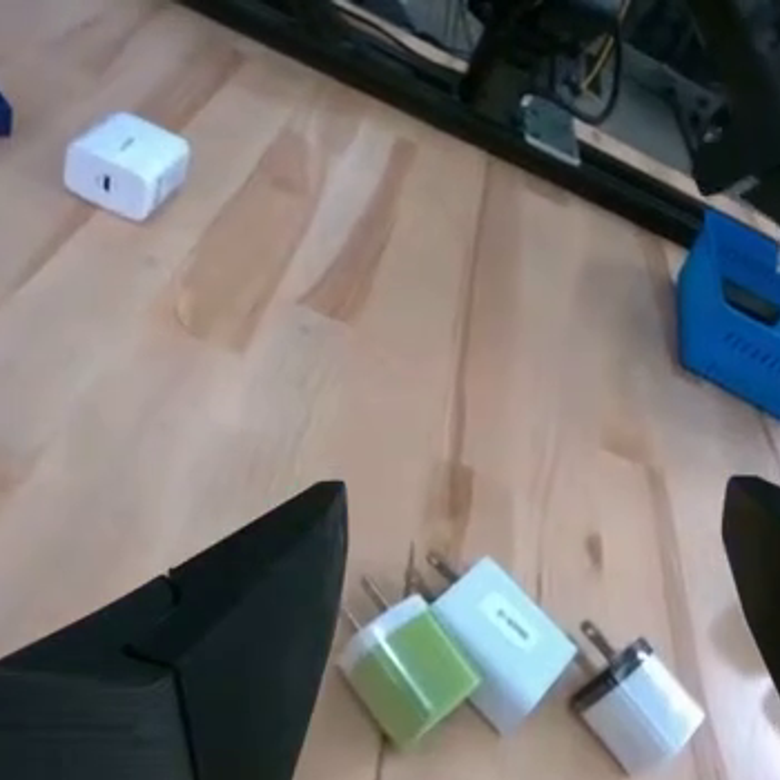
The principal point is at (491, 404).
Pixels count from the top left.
The white plug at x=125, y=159's position minus the fingertip position, in camera axes x forward, y left, z up, units of centimeters: what is it? [21.7, 17.4, 12.6]
